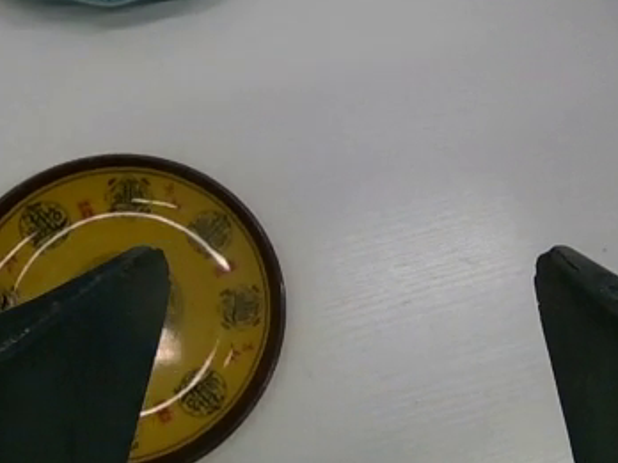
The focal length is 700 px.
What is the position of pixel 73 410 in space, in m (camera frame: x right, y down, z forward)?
(-0.035, 0.027, 0.111)

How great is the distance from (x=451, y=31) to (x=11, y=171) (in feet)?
0.833

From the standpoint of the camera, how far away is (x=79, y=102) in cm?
35.9

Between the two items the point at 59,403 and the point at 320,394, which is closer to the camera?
the point at 59,403

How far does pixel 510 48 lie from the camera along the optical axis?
0.412 meters

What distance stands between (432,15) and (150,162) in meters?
0.192

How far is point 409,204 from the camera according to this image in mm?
375

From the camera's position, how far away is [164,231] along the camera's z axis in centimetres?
34.4

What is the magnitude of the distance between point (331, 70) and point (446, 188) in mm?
93

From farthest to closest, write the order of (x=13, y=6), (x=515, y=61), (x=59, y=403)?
(x=515, y=61)
(x=13, y=6)
(x=59, y=403)

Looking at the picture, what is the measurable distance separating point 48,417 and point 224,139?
0.895ft

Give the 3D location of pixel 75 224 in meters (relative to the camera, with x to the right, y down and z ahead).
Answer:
(-0.108, -0.004, 0.335)

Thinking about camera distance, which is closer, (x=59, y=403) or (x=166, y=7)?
(x=59, y=403)

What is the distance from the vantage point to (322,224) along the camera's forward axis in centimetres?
36.4

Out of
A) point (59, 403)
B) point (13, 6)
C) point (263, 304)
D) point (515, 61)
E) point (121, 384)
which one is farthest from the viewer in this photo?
point (515, 61)

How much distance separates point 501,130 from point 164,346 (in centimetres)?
22.1

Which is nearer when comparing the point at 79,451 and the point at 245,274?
the point at 79,451

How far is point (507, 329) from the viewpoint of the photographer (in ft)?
1.202

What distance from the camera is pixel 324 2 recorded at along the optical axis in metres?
0.398

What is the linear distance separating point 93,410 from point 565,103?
36.4cm

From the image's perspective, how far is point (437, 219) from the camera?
375 millimetres

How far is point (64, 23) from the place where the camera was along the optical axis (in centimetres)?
36.9

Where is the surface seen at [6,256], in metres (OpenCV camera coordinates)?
(-0.134, 0.010, 0.325)
